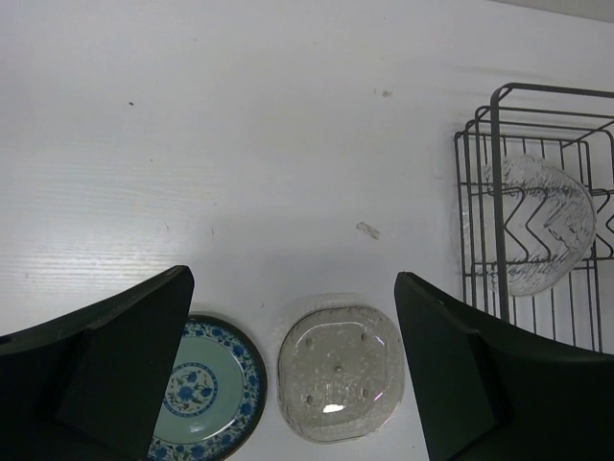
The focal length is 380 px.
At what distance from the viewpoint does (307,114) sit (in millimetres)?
425

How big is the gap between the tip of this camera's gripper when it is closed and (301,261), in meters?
0.265

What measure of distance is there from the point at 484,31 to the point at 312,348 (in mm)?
462

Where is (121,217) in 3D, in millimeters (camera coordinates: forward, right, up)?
(370, -183, 16)

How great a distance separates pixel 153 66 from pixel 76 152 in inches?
4.56

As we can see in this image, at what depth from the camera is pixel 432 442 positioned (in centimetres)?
10.5

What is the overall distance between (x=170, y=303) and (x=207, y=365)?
28.1 centimetres

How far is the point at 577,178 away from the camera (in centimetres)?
51.8

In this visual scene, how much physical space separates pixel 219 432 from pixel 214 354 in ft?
0.254

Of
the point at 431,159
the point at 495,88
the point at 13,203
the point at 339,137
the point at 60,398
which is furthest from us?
the point at 495,88

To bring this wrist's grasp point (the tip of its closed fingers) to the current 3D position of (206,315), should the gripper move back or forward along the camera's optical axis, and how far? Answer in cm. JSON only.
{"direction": "forward", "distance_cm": 23.5}

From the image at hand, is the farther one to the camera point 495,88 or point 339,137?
point 495,88

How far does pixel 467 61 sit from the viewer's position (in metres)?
0.485

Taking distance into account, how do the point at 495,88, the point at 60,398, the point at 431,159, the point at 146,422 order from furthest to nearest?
the point at 495,88 > the point at 431,159 > the point at 146,422 > the point at 60,398

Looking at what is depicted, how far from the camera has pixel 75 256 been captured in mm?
357

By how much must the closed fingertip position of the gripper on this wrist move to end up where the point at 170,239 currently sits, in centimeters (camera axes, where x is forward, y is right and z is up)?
(23.1, -13.2, 1.1)

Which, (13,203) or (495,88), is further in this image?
(495,88)

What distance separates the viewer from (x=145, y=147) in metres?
0.379

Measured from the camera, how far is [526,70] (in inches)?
20.03

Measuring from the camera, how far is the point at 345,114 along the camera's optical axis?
17.21 inches

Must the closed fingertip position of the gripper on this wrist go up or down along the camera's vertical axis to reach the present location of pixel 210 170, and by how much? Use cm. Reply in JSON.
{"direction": "up", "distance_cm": 8.3}

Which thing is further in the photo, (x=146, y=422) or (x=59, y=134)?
(x=59, y=134)

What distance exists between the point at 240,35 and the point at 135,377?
40.2 cm

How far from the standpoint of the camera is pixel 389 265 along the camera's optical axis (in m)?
0.440

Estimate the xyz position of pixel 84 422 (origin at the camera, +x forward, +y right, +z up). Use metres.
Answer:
(0.080, -0.048, -0.040)

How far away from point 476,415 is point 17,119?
17.20 inches

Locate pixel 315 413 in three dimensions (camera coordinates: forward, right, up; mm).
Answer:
(408, 9, -195)
